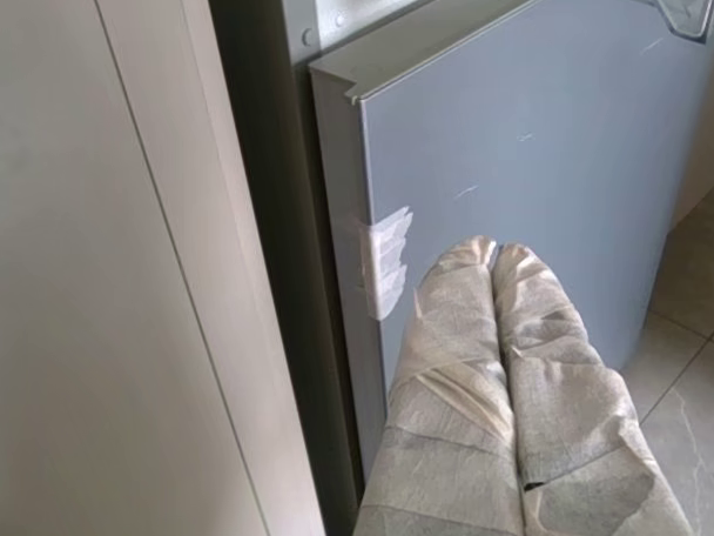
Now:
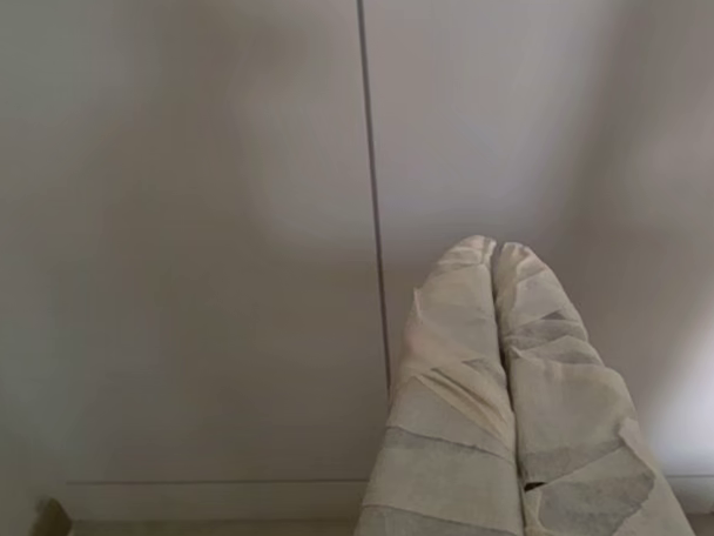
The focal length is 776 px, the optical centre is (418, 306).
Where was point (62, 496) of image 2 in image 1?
out of view
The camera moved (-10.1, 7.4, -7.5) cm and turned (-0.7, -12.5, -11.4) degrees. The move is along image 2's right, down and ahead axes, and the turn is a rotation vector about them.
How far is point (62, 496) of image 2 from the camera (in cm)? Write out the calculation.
Match in image 1: out of view, so can't triangulate
Depth by eye ≈ 106.7 cm
